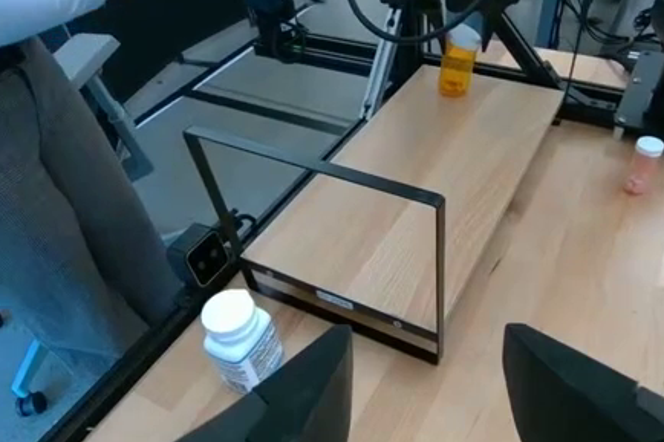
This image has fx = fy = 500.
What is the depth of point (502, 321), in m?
0.448
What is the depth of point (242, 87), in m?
2.552
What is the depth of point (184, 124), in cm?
233.7
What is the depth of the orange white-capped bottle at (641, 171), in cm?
55.2
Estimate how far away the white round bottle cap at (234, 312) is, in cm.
36.3
